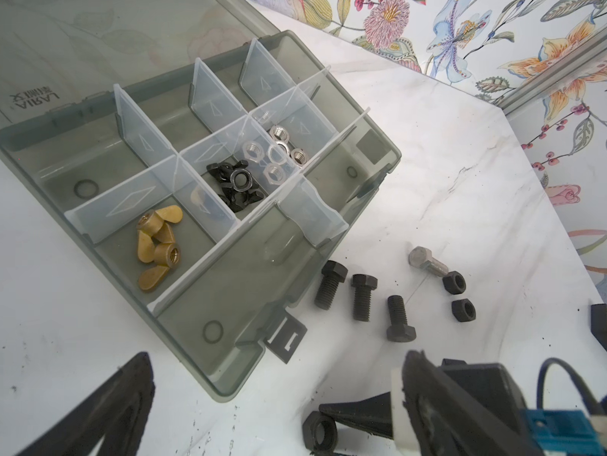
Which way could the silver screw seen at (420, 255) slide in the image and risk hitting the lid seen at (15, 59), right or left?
left
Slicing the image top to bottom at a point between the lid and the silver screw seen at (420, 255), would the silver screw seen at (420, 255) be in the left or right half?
right
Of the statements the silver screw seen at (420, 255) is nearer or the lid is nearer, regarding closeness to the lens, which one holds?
the lid is nearer
